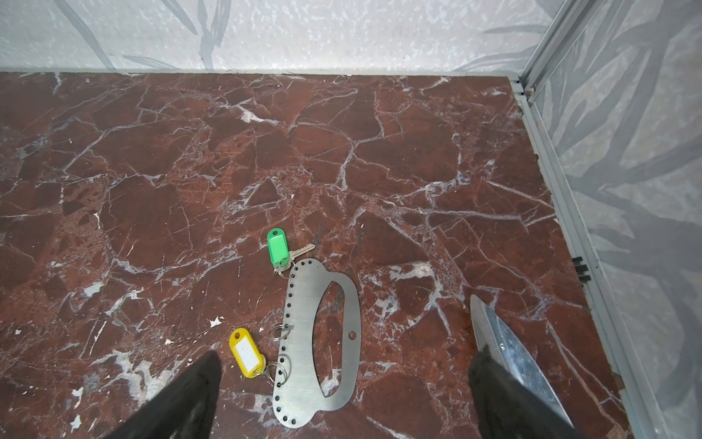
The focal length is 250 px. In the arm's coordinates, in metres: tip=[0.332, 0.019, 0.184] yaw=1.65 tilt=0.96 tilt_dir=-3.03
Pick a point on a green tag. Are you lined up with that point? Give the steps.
Green tag: at (279, 252)
Spot straight below the gripper: (347, 363)
Error right in the picture ≈ -0.080 m
Error up in the picture ≈ 0.111 m
Picture right, in the arm's axes = (cos(yaw), sin(yaw)) = (cos(1.65), sin(1.65)) = (-0.079, 0.997)
Picture up, in the arm's axes = (-sin(yaw), cos(yaw)) = (-0.997, -0.079)
Move = error right · picture right + error up · picture up = -0.080 · (-0.079, 0.997) + 0.111 · (-0.997, -0.079) = (-0.104, -0.089) m
New position = tip + move = (0.332, 0.019) + (-0.104, -0.089) = (0.228, -0.070) m
Length of the move = √((-0.104)² + (-0.089)²) = 0.137 m
Lined up (within 0.02 m)? 0.137 ≥ 0.02, so no
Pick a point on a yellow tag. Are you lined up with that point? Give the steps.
Yellow tag: at (249, 359)
Spot straight below the gripper: (347, 363)
Error right in the picture ≈ -0.098 m
Error up in the picture ≈ 0.004 m
Picture right, in the arm's axes = (cos(yaw), sin(yaw)) = (cos(1.65), sin(1.65)) = (-0.079, 0.997)
Picture up, in the arm's axes = (-sin(yaw), cos(yaw)) = (-0.997, -0.079)
Move = error right · picture right + error up · picture up = -0.098 · (-0.079, 0.997) + 0.004 · (-0.997, -0.079) = (0.004, -0.098) m
New position = tip + move = (0.332, 0.019) + (0.004, -0.098) = (0.336, -0.079) m
Length of the move = √(0.004² + (-0.098)²) = 0.098 m
Lined up (within 0.02 m)? 0.098 ≥ 0.02, so no
